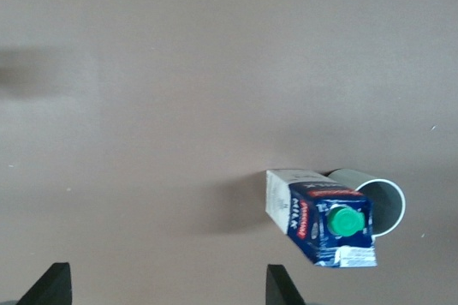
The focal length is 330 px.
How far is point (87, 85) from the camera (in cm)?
52.1
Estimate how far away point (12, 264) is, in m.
0.565
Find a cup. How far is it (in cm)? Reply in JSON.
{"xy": [387, 195], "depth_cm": 49.0}
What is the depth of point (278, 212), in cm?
48.3
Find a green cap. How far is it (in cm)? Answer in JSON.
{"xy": [345, 221], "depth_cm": 35.0}
